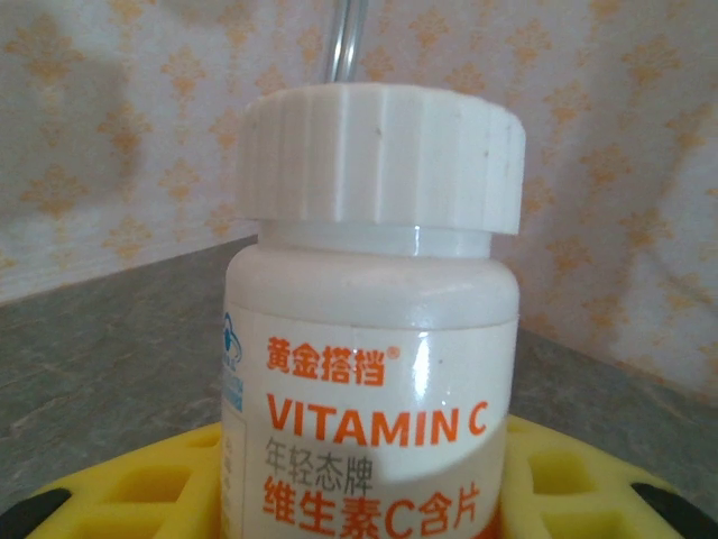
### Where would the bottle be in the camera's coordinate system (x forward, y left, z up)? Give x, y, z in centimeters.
(4.6, -0.2, -0.4)

